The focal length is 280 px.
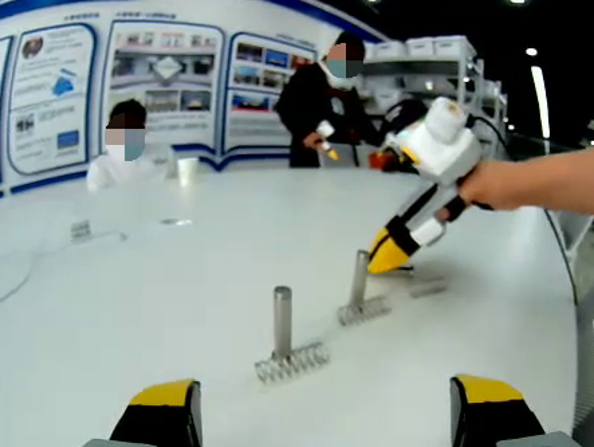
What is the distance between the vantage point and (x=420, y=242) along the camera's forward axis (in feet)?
0.890

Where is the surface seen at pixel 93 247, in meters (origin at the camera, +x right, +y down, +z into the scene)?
(-0.319, 0.029, 0.360)

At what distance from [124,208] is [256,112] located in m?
2.076

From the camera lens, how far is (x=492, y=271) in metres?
0.341

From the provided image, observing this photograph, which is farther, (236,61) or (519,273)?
(236,61)

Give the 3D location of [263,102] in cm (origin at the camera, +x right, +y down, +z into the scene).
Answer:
(-31.8, -110.5, 243.0)

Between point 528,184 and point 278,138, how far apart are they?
2572 mm

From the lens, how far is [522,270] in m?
0.348

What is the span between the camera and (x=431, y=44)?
199.1 cm

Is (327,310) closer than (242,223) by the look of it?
Yes

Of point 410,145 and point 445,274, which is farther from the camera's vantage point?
point 445,274

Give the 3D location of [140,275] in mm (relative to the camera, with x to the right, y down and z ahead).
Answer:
(-184, 56, 291)

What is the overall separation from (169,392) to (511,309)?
335 mm

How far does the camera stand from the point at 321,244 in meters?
0.411

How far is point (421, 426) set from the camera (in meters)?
0.127

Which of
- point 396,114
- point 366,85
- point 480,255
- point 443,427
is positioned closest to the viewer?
point 443,427

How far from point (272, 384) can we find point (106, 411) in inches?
4.60

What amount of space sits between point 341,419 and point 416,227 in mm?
199

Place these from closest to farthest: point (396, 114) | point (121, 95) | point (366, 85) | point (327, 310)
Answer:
point (327, 310)
point (121, 95)
point (396, 114)
point (366, 85)

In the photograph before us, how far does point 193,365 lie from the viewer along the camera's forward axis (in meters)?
0.175

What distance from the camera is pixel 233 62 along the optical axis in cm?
211.5

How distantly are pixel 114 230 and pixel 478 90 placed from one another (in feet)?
9.831

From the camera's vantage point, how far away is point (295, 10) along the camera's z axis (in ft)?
7.433
